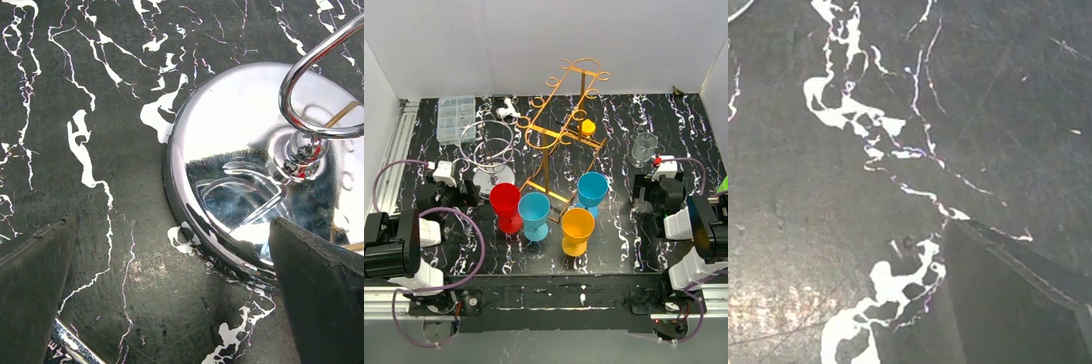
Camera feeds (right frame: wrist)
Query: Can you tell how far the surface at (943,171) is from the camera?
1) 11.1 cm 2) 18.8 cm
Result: 2
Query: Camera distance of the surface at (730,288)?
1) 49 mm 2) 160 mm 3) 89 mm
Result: 2
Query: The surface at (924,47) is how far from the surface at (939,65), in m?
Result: 0.007 m
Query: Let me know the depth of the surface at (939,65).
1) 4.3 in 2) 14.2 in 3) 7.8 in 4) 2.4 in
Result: 3
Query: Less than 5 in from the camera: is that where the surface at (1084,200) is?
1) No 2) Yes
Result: 1
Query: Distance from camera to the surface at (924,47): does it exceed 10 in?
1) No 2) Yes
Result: 1
